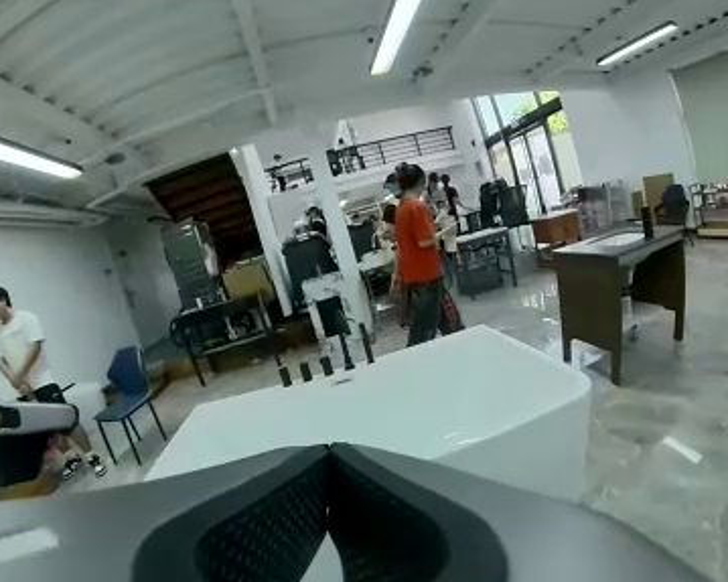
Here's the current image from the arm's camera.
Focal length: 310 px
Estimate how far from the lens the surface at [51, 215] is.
266cm
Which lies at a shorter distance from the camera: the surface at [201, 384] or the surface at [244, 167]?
the surface at [201, 384]
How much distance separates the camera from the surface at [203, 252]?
375cm
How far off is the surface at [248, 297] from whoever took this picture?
325cm
